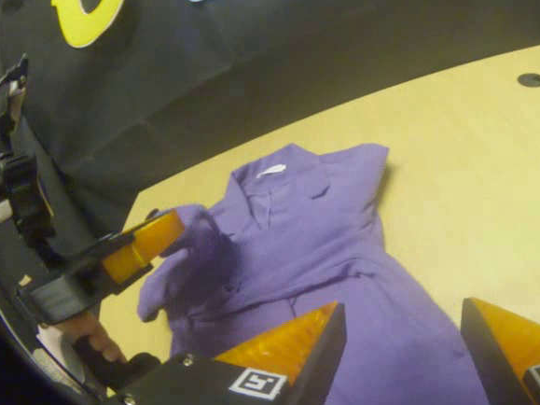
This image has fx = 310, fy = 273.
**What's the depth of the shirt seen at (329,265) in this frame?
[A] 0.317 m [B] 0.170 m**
A

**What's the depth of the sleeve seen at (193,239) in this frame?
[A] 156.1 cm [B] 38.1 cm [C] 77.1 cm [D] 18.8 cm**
B

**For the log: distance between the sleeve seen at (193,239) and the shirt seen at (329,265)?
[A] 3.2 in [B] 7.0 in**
B

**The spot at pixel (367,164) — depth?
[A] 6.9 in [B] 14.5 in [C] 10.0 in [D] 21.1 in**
B

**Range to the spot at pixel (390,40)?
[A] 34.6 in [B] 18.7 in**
B

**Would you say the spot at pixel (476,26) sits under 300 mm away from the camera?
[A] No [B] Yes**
A

